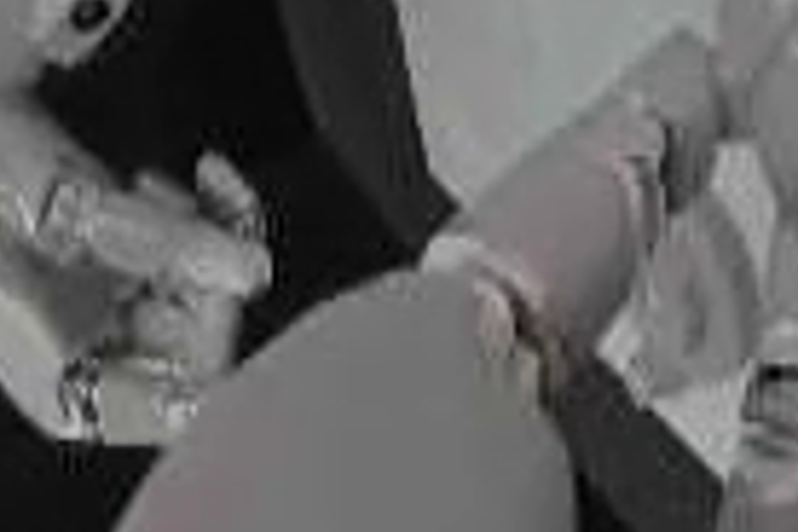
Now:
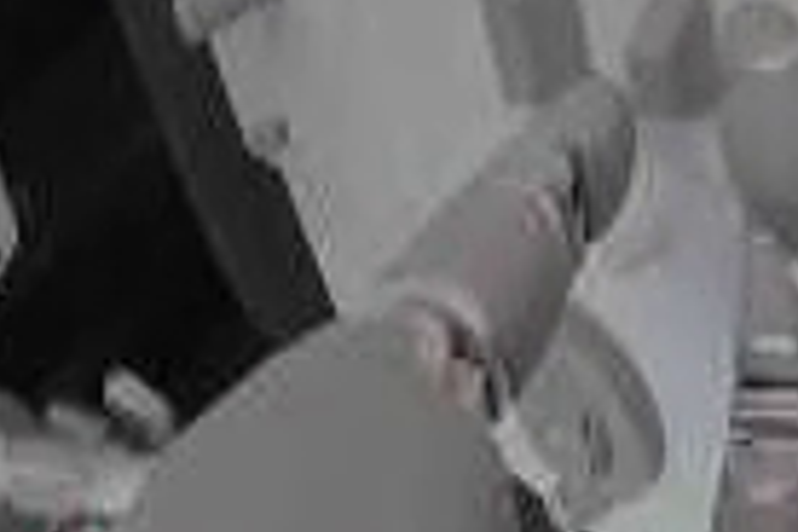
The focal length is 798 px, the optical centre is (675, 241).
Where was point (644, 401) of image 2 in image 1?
[751, 282]
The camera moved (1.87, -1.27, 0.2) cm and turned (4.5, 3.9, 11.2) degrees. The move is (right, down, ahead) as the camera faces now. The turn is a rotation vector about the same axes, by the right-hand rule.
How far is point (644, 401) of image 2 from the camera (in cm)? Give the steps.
In image 1: (751, 282)
Lens distortion: too large to triangulate
Depth ≈ 23.1 cm
